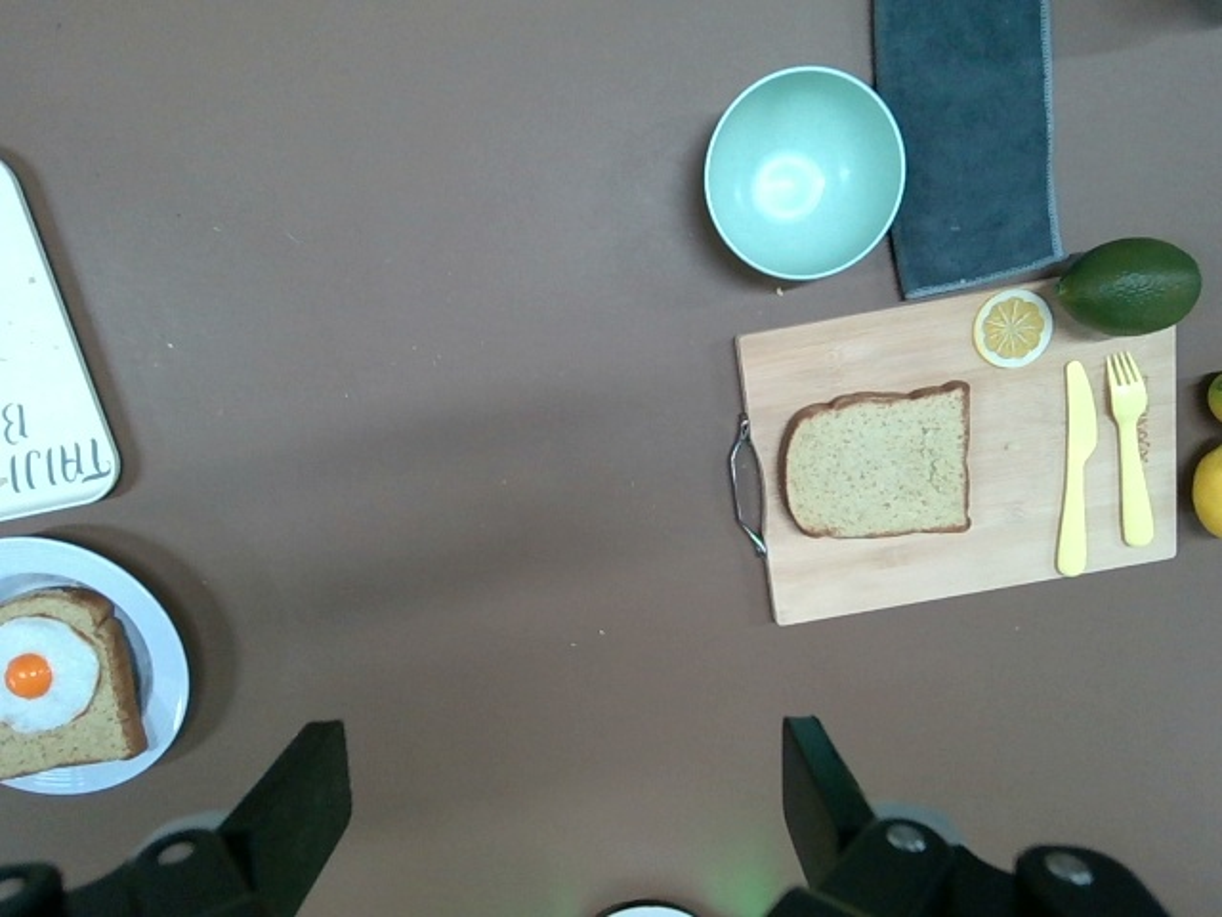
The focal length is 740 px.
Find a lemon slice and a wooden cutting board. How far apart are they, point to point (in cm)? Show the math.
Lemon slice: pixel (1012, 333), depth ≈ 54.9 cm
Wooden cutting board: pixel (905, 348), depth ≈ 55.5 cm
Offset across the image ≈ 8.0 cm
Depth offset = 55.5 − 54.9 = 0.6 cm
Distance = √(offset across the image² + depth offset²) = √(8.0² + 0.6²) = 8.0 cm
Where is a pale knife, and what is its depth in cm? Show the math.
Pixel: (1079, 400)
Opposite edges: (1072, 576), (1083, 368)
Apparent size = √((1083 − 1072)² + (576 − 368)²) = 208 px
True size ≈ 16.7 cm
Depth = focal length × true size ÷ apparent size = 740 × 16.7 ÷ 208 = 59.4 cm
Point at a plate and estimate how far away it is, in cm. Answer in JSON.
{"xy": [31, 562], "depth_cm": 56.4}
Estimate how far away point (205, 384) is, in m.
0.561
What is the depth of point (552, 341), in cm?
55.8
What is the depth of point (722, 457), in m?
0.580
